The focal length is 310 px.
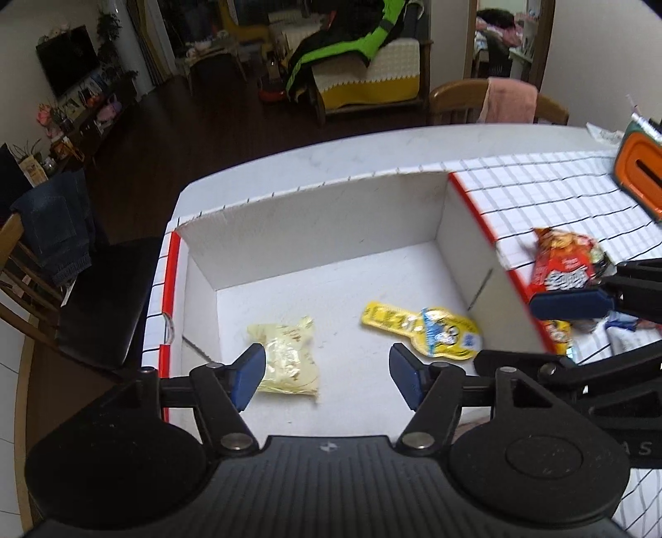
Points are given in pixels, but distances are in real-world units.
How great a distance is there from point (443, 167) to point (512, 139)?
0.687ft

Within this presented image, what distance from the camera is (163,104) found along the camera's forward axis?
2.73 meters

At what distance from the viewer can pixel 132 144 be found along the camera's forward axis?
2.25 m

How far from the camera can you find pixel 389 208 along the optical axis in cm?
30.6

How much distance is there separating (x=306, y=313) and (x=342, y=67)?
67.44 inches

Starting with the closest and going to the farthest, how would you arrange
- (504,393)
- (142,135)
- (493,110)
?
1. (504,393)
2. (493,110)
3. (142,135)

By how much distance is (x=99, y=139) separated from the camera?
2.22 metres

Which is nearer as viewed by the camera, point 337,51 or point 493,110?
point 493,110

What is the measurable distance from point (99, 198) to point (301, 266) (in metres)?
2.32

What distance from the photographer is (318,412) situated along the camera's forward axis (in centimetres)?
26.5

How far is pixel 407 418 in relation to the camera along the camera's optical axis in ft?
0.83

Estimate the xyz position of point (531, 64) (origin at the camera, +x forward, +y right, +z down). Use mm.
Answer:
(1866, 1870, -1938)

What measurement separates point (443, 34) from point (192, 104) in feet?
7.71

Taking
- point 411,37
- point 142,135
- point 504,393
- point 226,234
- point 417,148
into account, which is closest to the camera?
point 504,393

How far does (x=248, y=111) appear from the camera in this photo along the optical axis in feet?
7.16

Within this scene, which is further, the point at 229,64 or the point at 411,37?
the point at 229,64

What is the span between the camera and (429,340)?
0.28 m

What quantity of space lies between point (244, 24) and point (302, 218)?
467.9 cm

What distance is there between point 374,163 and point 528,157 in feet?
0.97

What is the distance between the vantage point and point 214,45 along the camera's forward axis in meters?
2.42

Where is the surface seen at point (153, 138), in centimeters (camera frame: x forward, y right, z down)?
(222.2, -153.7, -121.4)

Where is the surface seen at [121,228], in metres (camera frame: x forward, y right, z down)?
(1.573, -1.261, -0.288)

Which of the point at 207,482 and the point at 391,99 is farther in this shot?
the point at 391,99
